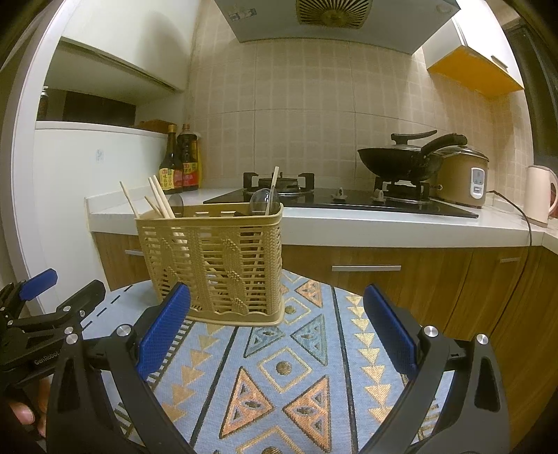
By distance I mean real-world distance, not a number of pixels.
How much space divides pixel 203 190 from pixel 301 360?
778 mm

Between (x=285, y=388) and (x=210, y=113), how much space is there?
1050mm

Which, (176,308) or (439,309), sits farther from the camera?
(439,309)

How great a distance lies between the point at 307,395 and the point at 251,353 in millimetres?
82

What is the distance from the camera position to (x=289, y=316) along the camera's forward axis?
0.897 ft

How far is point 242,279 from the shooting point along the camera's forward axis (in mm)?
236

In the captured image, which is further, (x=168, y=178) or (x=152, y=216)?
(x=168, y=178)

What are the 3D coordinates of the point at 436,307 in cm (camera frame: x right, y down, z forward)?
(39.7, 20.0, 40.0)

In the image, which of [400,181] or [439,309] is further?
[400,181]

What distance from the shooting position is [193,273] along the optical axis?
238 millimetres

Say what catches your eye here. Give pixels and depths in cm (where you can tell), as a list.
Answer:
- gas hob [314,199]
- black wok [400,161]: 52.2 cm
- kettle [538,194]
- rice cooker [464,178]

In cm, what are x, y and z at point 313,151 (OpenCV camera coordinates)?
(15.4, -33.2, 88.7)

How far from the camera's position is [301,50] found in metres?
0.758

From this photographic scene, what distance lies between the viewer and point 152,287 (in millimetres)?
332

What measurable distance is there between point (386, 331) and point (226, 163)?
38.08 inches

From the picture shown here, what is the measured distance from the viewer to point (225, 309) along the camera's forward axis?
252 mm

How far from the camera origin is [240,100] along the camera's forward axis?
2.806ft

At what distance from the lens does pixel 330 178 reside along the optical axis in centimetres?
90.8
